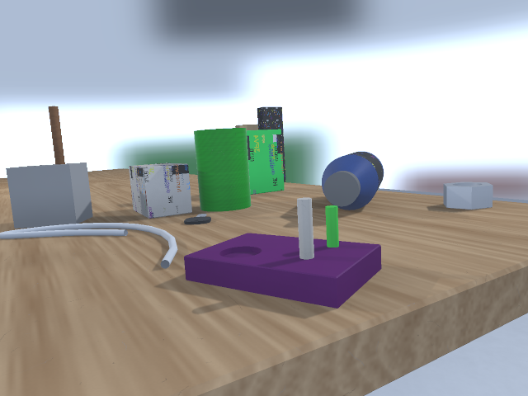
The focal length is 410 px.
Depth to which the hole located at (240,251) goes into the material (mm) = 3
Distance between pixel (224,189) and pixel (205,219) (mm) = 66
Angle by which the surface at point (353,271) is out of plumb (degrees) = 1
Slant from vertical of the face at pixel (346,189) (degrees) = 0
